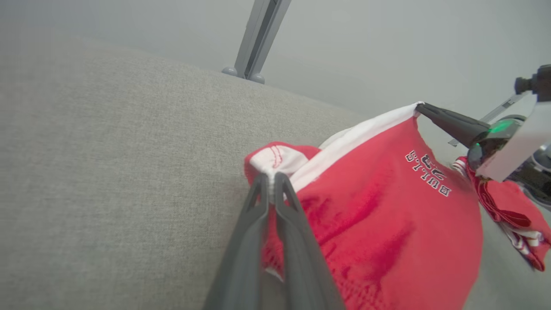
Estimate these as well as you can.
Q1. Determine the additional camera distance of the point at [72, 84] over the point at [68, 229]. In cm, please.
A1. 5.6cm

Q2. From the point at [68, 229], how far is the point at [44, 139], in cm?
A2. 6.4cm

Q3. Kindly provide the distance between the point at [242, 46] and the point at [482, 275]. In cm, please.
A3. 58.0cm

